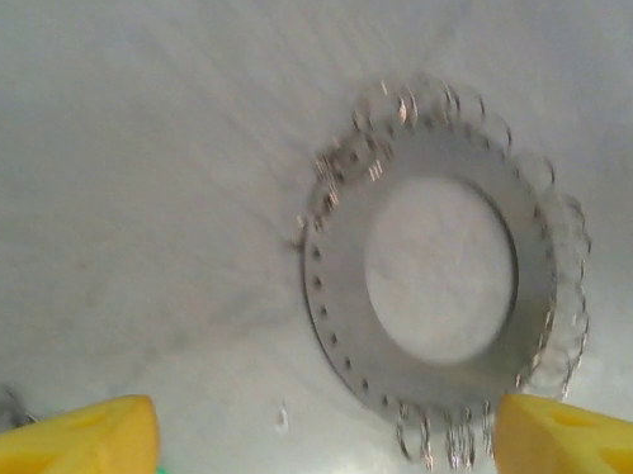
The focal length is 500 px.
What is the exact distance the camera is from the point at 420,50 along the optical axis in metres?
0.24

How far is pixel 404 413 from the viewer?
0.20 metres

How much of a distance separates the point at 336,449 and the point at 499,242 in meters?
0.12

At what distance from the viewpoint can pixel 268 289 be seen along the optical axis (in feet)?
0.62

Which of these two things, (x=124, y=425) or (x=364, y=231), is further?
(x=364, y=231)

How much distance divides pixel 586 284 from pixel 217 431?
0.21m

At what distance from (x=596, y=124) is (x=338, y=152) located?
180 mm

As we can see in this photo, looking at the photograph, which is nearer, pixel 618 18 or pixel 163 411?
pixel 163 411

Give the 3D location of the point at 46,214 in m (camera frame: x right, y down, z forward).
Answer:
(-0.086, -0.007, 0.158)

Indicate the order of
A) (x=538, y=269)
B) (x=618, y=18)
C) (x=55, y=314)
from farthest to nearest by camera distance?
(x=618, y=18) → (x=538, y=269) → (x=55, y=314)

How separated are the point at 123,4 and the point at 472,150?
16.6 cm

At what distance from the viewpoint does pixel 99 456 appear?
2.86 inches

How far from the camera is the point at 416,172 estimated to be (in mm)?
226

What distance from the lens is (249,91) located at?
0.20 m

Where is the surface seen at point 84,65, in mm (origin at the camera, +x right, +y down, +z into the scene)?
(-79, -59, 169)

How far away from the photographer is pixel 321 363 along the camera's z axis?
193 mm

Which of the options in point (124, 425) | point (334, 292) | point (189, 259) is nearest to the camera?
point (124, 425)

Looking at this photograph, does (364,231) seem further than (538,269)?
No

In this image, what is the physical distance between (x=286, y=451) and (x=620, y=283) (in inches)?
8.51

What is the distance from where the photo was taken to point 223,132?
188 millimetres

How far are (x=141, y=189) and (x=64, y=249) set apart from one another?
0.03m

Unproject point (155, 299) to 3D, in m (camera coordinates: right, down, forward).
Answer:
(-0.055, 0.021, 0.170)

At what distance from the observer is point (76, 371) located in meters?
0.16
